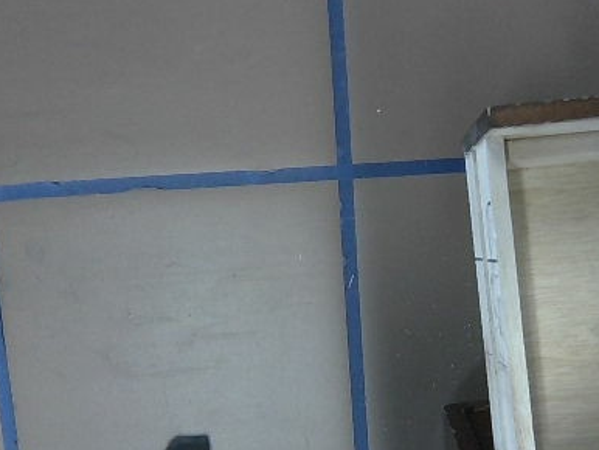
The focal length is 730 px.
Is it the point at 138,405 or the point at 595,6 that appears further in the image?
the point at 138,405

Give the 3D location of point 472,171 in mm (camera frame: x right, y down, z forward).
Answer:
(86, -27, 357)

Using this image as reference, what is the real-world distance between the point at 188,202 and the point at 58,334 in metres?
0.125

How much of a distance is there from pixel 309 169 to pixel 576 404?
8.82 inches

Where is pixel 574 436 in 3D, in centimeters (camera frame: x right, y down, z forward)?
(14.1, 10.8, 35.5)

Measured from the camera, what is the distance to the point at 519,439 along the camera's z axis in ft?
1.096

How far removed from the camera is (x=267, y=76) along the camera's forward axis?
479 mm

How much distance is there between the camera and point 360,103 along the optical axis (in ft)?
1.562

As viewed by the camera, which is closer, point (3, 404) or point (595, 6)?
point (595, 6)

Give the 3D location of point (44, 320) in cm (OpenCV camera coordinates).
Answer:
(-16.9, 6.4, 50.2)

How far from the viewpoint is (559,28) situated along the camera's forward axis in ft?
1.518

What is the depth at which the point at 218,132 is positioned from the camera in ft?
1.589

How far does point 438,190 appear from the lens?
476 mm

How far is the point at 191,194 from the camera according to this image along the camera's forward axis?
1.602 ft

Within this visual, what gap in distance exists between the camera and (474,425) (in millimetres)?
444

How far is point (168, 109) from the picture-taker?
48.5 centimetres

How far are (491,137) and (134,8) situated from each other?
0.273 meters

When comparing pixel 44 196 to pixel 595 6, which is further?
pixel 44 196

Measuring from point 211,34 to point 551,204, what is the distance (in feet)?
0.803

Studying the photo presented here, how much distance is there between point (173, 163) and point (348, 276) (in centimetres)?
13.6

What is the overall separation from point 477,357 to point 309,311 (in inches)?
4.66
